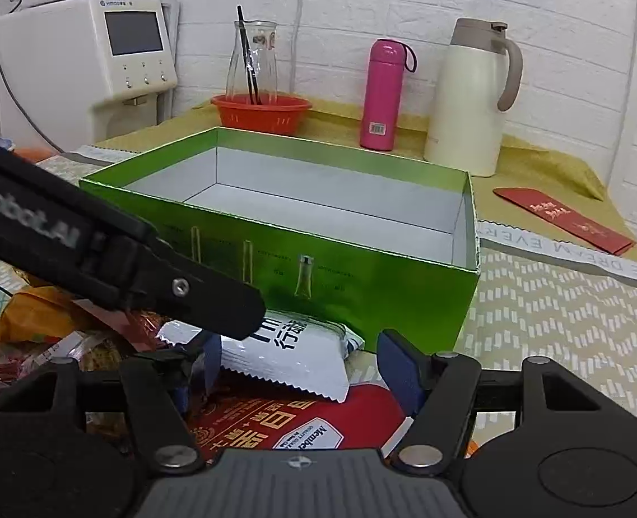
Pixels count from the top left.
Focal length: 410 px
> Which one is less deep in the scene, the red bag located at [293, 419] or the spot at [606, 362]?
red bag located at [293, 419]
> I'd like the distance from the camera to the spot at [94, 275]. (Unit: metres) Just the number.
0.079
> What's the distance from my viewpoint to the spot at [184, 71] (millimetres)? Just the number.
855
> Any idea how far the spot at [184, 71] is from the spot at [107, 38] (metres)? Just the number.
0.234
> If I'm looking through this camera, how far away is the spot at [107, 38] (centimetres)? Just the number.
64.2
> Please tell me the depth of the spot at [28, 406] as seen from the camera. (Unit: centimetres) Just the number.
6.5
